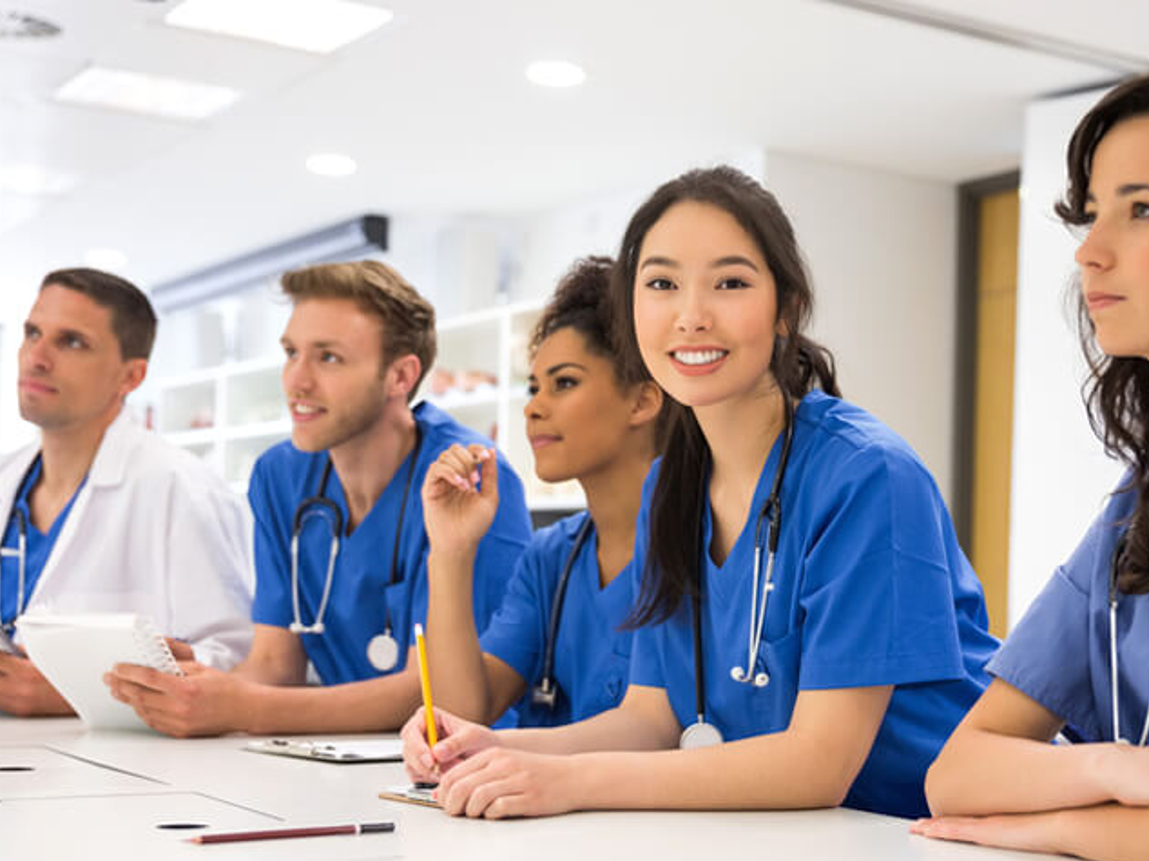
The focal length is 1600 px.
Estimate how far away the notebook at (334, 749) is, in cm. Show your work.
Opposite edges: (248, 749), (402, 751)
Real size across the view: about 20.8 cm
Apparent size = sqrt((402 - 248)^2 + (751 - 749)^2) = 154 px
Distance from the camera = focal length * real size / apparent size = 1600 * 20.8 / 154 = 216.1 cm
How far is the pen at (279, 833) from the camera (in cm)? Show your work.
Opposite edges: (188, 840), (396, 826)
Real size across the view: about 19.2 cm
Apparent size = sqrt((396 - 188)^2 + (840 - 826)^2) = 208 px
Distance from the camera = focal length * real size / apparent size = 1600 * 19.2 / 208 = 147.7 cm
